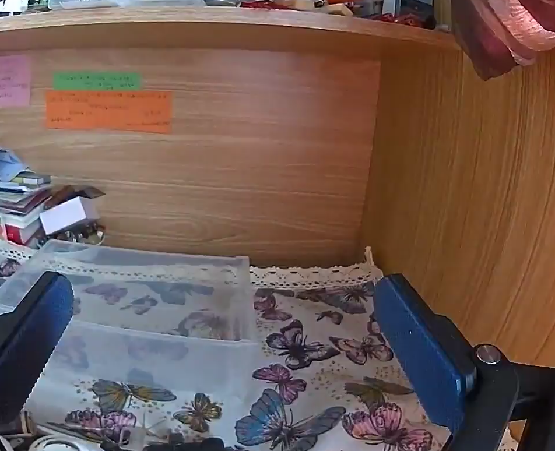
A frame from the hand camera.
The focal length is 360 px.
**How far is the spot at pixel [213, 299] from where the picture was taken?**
45.8 centimetres

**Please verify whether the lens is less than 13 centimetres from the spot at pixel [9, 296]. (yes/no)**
No

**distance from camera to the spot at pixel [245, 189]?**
54.5 centimetres

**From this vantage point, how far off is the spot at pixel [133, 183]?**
51.5 centimetres

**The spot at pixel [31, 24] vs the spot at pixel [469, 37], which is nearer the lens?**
The spot at pixel [469, 37]

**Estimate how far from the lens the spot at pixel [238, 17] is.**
26.5 centimetres

